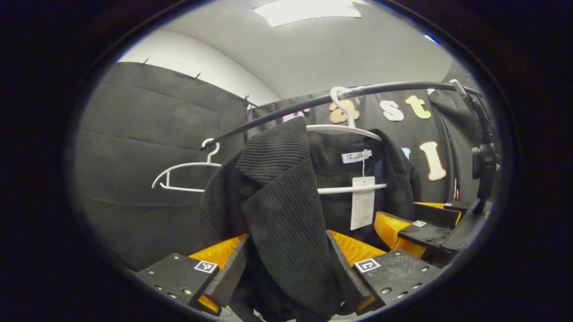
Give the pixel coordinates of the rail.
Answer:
(403, 86)

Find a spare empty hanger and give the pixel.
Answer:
(188,176)

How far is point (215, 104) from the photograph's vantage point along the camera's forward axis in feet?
3.413

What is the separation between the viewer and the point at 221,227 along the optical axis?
0.131 meters

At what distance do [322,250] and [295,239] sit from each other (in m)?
0.027

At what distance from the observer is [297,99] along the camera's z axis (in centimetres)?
123.4

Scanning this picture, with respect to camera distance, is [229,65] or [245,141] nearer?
[245,141]

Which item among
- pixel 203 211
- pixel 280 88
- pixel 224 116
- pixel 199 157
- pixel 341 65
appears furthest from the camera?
pixel 280 88

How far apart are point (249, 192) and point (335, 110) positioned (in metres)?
1.153

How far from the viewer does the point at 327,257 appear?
0.095 meters

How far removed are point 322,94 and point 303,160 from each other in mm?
1290

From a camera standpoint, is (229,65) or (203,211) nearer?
(203,211)

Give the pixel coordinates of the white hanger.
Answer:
(347, 129)

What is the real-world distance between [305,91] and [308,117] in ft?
6.114

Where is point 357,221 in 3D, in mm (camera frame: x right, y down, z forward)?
(118, 111, 198)

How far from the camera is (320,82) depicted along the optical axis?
7.370ft

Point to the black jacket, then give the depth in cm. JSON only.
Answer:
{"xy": [286, 209], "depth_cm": 11.3}

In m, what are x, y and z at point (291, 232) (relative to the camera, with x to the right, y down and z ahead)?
(0.004, 0.065, 0.106)

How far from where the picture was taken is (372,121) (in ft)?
2.857

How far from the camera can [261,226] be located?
0.116m

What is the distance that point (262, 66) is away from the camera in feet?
6.143
